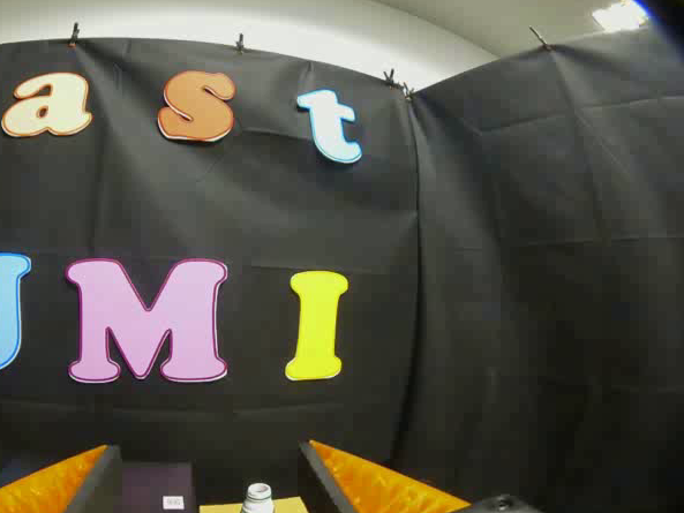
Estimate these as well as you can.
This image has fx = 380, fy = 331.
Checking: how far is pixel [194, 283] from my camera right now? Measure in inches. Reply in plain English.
The distance from the camera to pixel [194, 283] is 30.9 inches.
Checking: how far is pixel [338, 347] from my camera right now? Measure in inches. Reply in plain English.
The distance from the camera to pixel [338, 347] is 37.1 inches.
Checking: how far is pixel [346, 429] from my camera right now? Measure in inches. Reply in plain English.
The distance from the camera to pixel [346, 429] is 36.3 inches.
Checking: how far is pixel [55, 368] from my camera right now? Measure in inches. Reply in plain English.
The distance from the camera to pixel [55, 368] is 23.4 inches.
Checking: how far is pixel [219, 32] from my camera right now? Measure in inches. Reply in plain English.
The distance from the camera to pixel [219, 32] is 40.0 inches.
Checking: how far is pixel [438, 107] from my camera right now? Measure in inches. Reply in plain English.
The distance from the camera to pixel [438, 107] is 48.3 inches.
